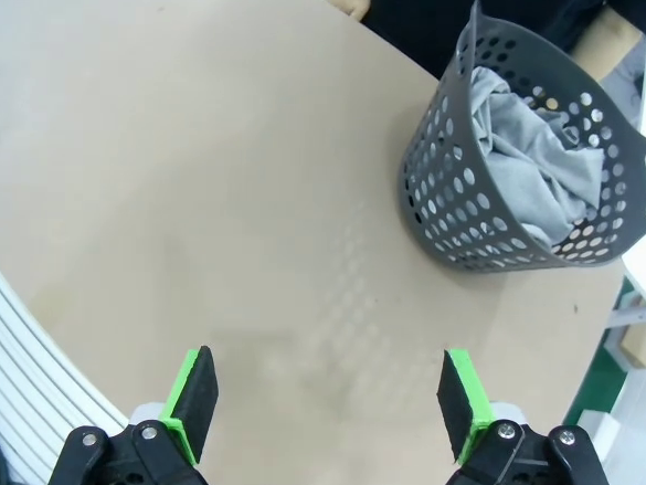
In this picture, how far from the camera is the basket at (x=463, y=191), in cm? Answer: 32.1 centimetres
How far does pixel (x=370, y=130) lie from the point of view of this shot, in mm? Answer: 495 millimetres
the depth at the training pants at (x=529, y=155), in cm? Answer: 38.2 centimetres
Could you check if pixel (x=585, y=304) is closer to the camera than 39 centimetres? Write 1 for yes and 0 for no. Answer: 0
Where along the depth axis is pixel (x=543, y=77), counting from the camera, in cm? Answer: 37.1 centimetres
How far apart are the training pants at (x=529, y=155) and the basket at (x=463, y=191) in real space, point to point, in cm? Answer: 12.9 centimetres
